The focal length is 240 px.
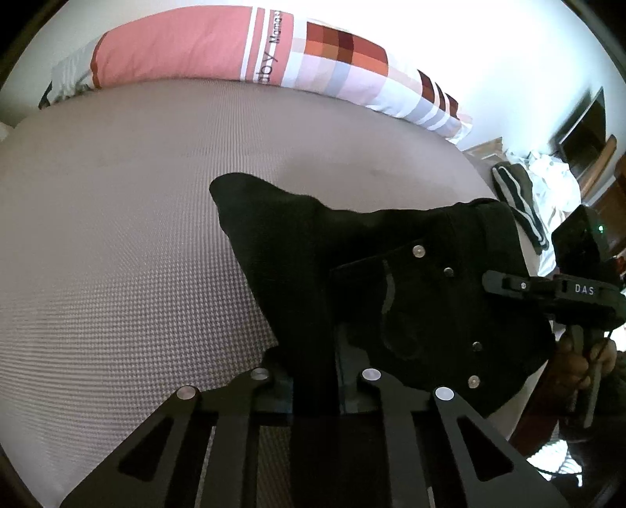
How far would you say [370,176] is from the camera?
0.930ft

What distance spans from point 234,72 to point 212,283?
37.6cm

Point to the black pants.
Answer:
[352,242]

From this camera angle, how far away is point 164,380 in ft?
0.365

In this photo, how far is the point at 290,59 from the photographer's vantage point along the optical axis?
290 millimetres

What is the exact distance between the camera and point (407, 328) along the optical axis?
154 millimetres

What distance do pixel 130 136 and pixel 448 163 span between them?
58.3 centimetres

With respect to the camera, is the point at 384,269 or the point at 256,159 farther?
the point at 256,159

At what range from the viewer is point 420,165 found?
37.1cm

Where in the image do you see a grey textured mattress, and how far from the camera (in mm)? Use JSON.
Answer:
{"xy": [117, 235], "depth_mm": 138}

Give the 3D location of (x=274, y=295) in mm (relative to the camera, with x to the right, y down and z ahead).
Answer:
(-19, 14, 113)

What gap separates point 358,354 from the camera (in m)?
0.099

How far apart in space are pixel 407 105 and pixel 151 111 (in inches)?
19.32

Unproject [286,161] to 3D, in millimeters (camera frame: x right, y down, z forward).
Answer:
(-29, -111, 240)

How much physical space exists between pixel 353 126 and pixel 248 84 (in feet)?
0.662

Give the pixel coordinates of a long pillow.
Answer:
(219, 47)

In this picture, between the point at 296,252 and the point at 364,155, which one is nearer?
the point at 296,252

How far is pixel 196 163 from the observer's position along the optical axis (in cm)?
19.7

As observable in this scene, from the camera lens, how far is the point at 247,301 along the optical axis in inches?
6.13

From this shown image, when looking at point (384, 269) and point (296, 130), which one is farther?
point (296, 130)
